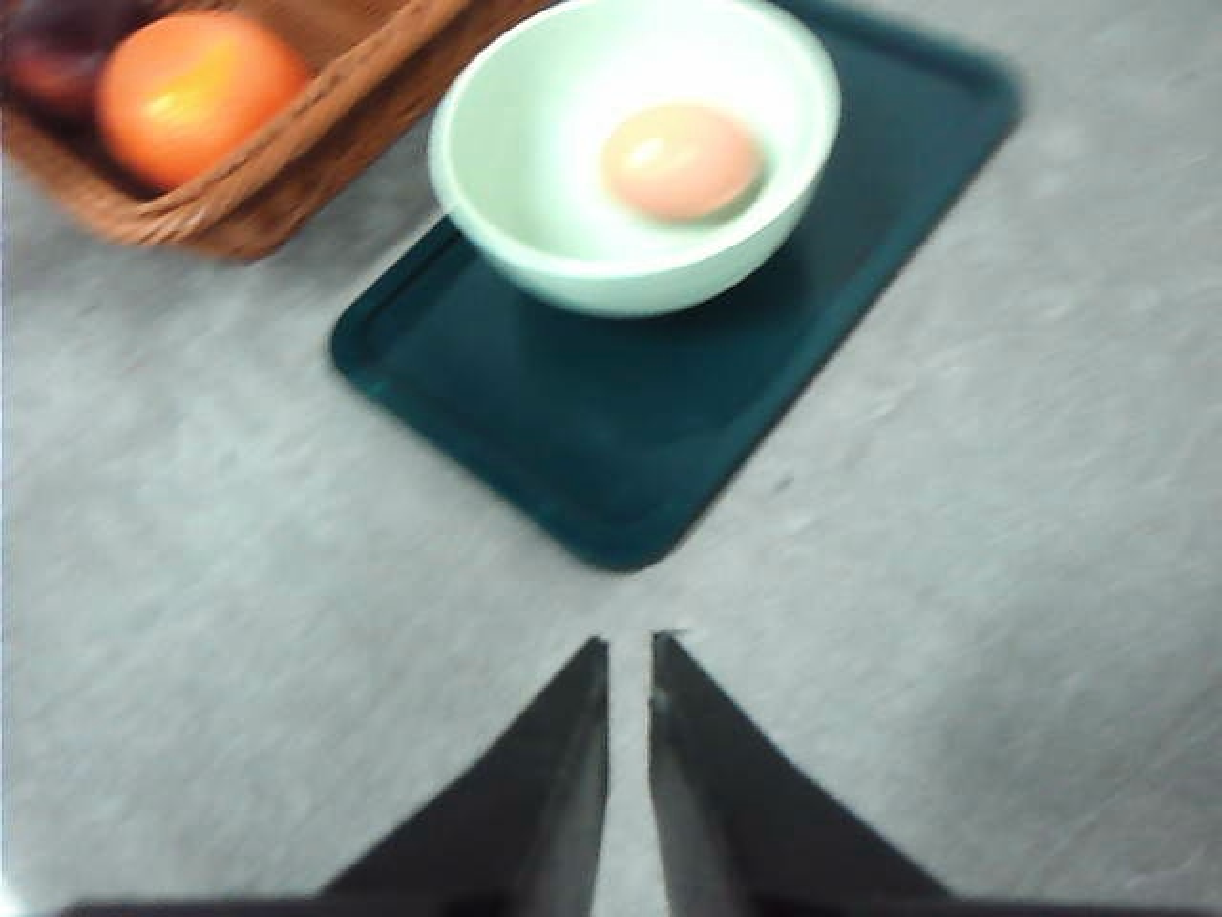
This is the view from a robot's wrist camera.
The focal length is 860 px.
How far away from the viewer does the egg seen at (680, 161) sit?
30.9 centimetres

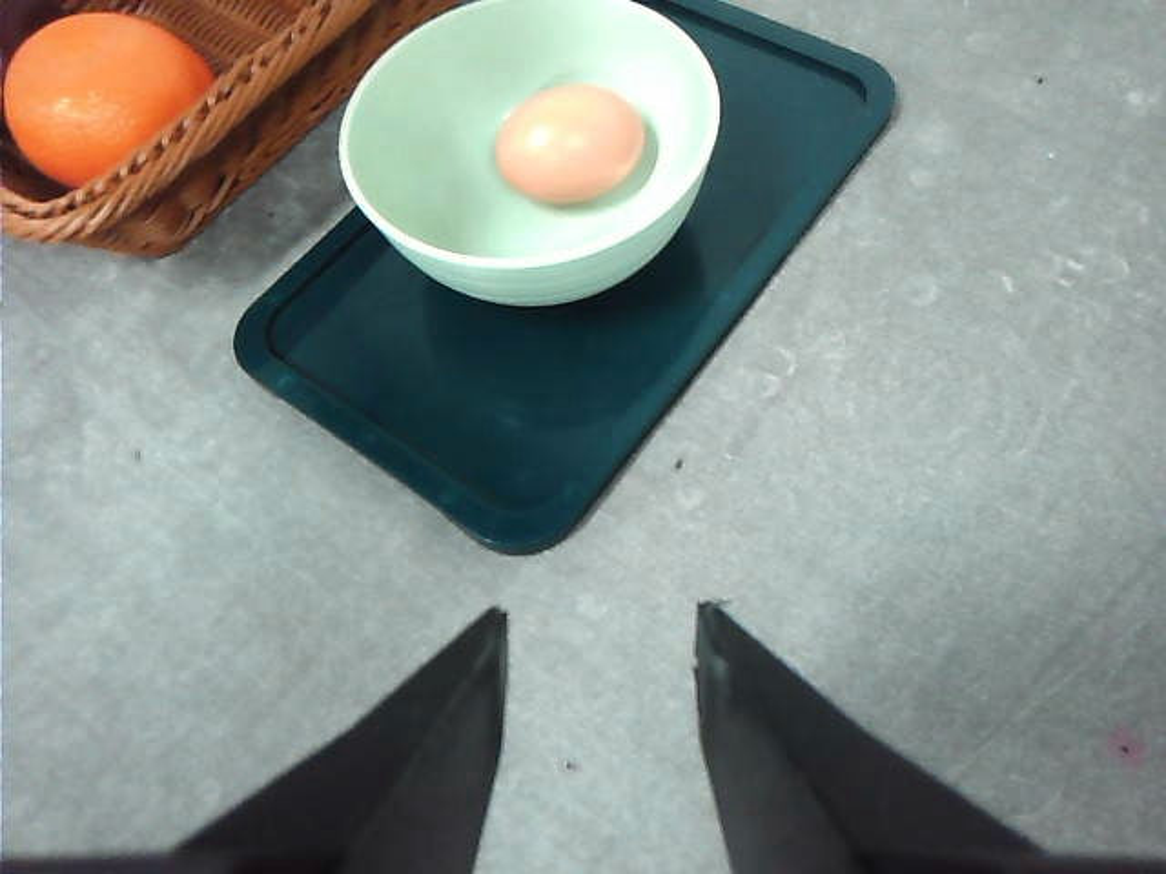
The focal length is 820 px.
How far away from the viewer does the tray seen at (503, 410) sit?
30.7 centimetres

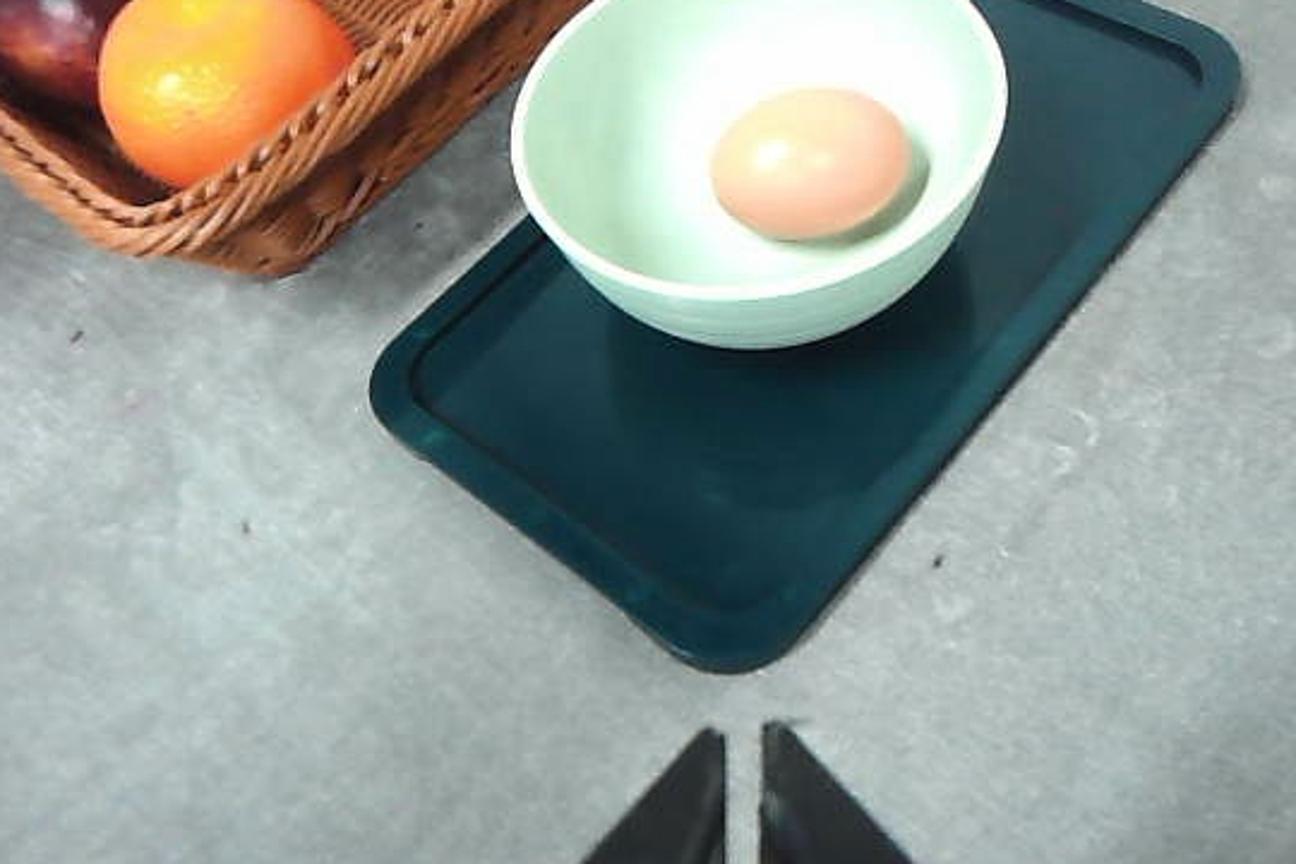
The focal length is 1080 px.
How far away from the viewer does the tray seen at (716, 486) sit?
31.0 centimetres

